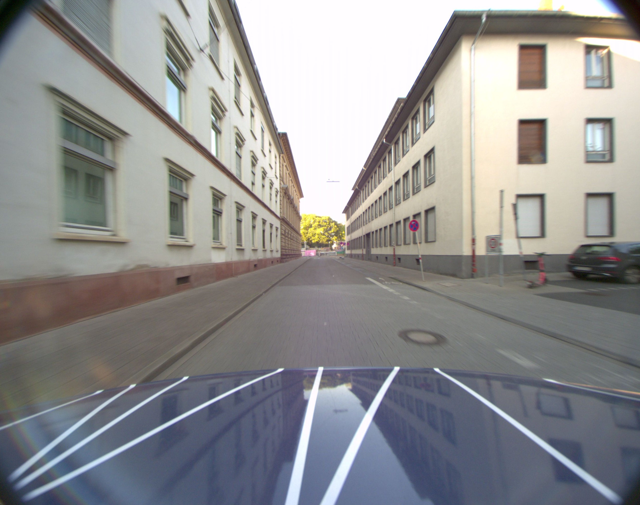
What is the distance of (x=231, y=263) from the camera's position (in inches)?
488

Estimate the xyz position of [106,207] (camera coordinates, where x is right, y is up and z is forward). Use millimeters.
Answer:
(-5074, 1120, 5298)

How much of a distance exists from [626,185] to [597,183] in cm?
133

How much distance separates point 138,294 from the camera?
5911mm

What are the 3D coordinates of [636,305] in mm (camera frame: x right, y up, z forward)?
(8081, -1305, 5754)

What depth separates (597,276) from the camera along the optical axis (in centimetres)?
801

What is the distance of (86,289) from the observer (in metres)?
4.59

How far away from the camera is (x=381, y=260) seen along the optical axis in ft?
80.0

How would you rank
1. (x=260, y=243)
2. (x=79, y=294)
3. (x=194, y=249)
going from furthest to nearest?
(x=260, y=243) → (x=194, y=249) → (x=79, y=294)

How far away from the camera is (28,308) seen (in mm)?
3689

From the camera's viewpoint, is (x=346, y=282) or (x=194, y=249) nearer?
(x=194, y=249)

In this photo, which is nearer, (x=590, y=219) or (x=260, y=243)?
(x=590, y=219)

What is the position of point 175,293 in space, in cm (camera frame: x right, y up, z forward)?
(-482, -126, 741)

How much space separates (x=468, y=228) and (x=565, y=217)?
4.58m

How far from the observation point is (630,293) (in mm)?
7122

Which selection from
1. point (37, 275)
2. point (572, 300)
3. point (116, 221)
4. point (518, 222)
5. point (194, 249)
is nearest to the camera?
point (37, 275)

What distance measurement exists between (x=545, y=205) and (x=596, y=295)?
5178mm

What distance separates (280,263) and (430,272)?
17.7 meters

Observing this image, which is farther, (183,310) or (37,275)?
(183,310)

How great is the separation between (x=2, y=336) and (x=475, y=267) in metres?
13.8

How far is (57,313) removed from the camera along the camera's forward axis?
4.10 m

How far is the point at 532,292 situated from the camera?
772 centimetres

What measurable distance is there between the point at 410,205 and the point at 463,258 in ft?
23.3
